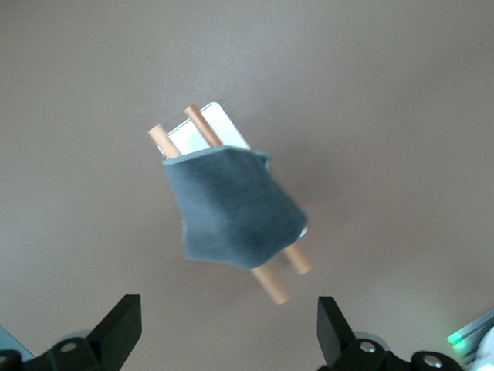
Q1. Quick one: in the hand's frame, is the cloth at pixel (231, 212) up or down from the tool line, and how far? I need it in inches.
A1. 1 in up.

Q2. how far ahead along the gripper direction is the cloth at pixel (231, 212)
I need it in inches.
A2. Approx. 6 in.

